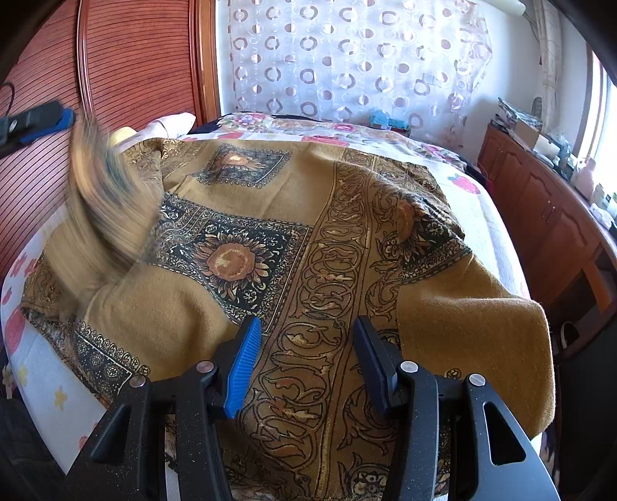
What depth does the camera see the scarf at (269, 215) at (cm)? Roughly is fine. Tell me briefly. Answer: Looking through the camera, the scarf at (269, 215) is about 20 centimeters away.
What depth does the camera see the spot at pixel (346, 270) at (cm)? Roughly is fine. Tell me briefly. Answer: Looking through the camera, the spot at pixel (346, 270) is about 16 centimeters away.
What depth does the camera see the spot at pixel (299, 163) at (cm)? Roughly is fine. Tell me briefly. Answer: Looking through the camera, the spot at pixel (299, 163) is about 25 centimeters away.
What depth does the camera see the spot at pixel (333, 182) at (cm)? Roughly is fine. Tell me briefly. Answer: Looking through the camera, the spot at pixel (333, 182) is about 23 centimeters away.
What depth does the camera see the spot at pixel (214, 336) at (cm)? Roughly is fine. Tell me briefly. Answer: Looking through the camera, the spot at pixel (214, 336) is about 11 centimeters away.
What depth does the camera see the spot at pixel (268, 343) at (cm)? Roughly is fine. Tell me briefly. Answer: Looking through the camera, the spot at pixel (268, 343) is about 12 centimeters away.
